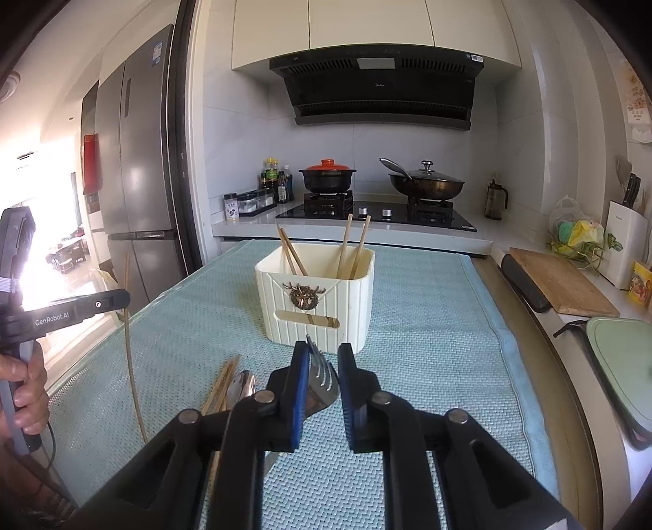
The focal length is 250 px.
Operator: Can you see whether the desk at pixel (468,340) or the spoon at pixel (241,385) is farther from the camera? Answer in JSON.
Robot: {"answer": "desk"}
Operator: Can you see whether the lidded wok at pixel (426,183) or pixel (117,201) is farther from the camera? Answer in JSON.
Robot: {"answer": "pixel (117,201)"}
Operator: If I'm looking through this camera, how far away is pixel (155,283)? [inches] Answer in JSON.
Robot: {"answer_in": 44.4}
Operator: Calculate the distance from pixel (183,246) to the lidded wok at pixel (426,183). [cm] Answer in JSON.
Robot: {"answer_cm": 98.5}
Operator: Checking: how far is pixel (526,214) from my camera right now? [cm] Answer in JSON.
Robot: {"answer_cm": 71.4}
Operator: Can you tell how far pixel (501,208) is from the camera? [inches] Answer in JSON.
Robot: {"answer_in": 36.6}
